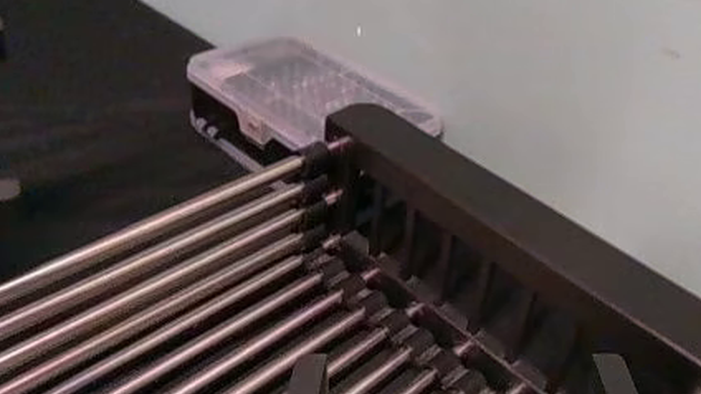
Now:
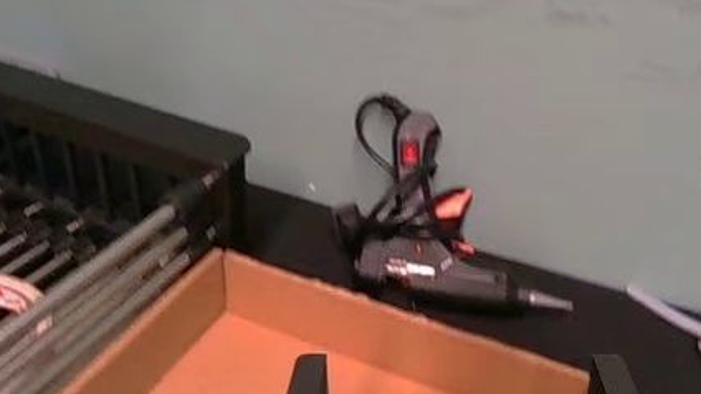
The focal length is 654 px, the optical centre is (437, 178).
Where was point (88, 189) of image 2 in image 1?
[492, 309]
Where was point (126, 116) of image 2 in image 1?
[578, 254]
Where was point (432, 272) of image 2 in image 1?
out of view
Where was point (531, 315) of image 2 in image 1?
out of view
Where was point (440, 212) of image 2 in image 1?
out of view
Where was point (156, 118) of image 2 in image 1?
[617, 265]
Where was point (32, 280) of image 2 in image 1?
out of view
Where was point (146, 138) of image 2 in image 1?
[614, 303]
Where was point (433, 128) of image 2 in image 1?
out of view
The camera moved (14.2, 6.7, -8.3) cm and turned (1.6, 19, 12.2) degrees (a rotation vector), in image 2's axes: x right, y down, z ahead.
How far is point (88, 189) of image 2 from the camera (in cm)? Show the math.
Match in image 1: (492, 309)
Lens distortion: small
Corrected for the turn = (492, 309) rotated by (-1.6, -19, -12.2) degrees = (303, 340)
Disparity in x = 303 - 88 = 215 px
Pixels from centre = 303 - 437 = -134 px
Depth = (focal length · move right - pixels from centre · move ahead) / disparity = (654 · 14.2 - (-134) · (-8.3)) / 215 = (9286.8 - 1112.2) / 215 = 8174.6 / 215 = 38.0 cm
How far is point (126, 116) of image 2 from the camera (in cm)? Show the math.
Match in image 1: (578, 254)
Lens distortion: small
Corrected for the turn = (578, 254) rotated by (-1.6, -19, -12.2) degrees = (375, 263)
Disparity in x = 375 - 126 = 249 px
Pixels from centre = 375 - 437 = -62 px
Depth = (focal length · move right - pixels from centre · move ahead) / disparity = (654 · 14.2 - (-62) · (-8.3)) / 249 = (9286.8 - 514.6) / 249 = 8772.2 / 249 = 35.2 cm
